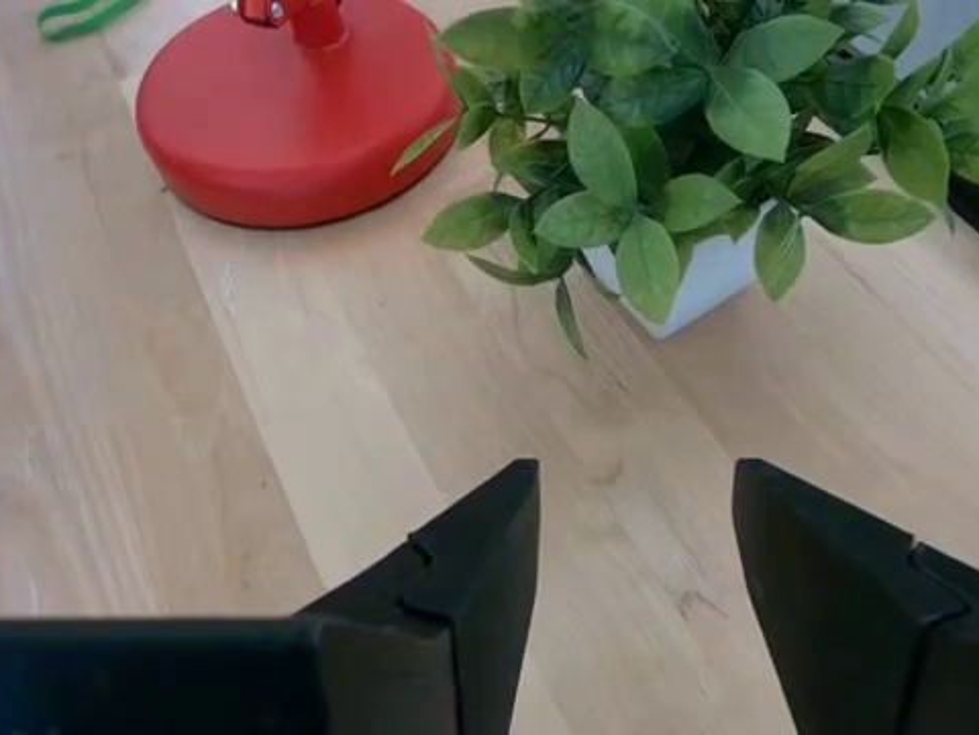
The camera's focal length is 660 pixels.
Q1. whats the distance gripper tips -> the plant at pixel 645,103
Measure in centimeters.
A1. 8.7 cm.

